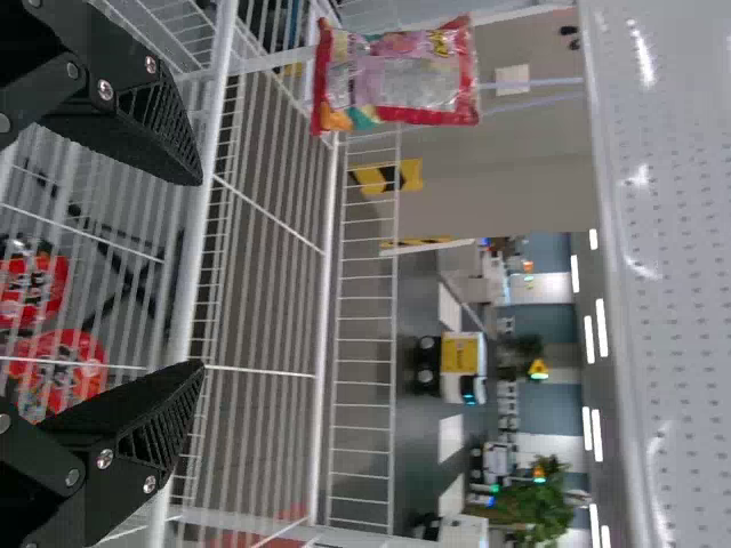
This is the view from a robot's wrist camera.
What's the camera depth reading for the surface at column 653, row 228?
The camera is 49.2 centimetres from the surface at column 653, row 228.

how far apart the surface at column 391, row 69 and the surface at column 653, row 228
Roughly 36.4 centimetres in a straight line.

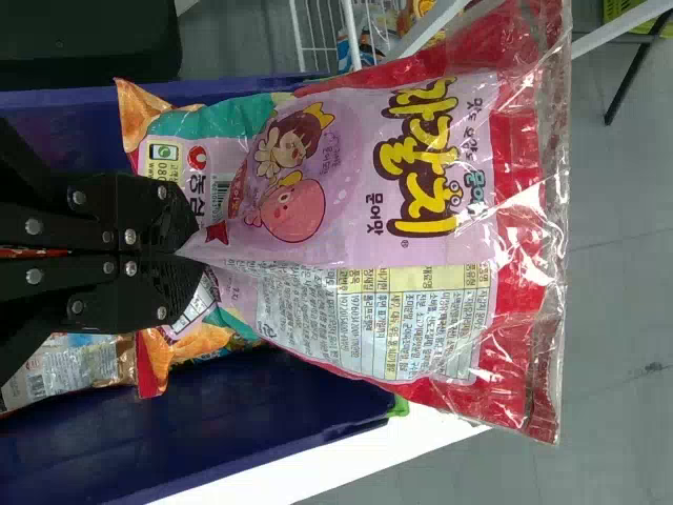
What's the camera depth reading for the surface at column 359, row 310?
The camera is 14.3 centimetres from the surface at column 359, row 310.

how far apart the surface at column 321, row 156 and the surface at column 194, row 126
Roughly 8.0 centimetres in a straight line.

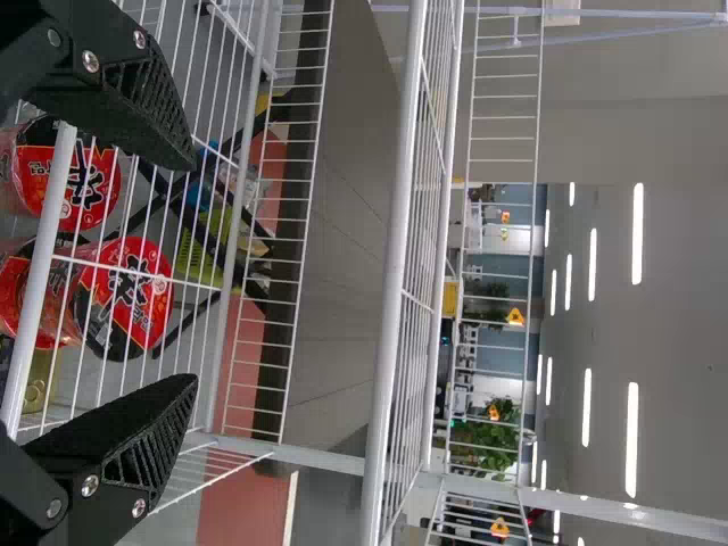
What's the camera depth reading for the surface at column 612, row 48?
The camera is 147.9 centimetres from the surface at column 612, row 48.

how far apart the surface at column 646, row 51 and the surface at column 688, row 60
Roughly 12.5 centimetres in a straight line.

